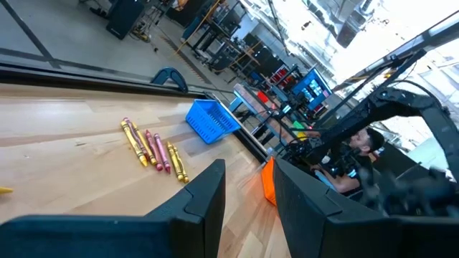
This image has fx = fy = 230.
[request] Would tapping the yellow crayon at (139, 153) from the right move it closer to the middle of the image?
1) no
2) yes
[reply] 1)
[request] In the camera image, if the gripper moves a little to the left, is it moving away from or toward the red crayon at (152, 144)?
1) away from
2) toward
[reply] 2)
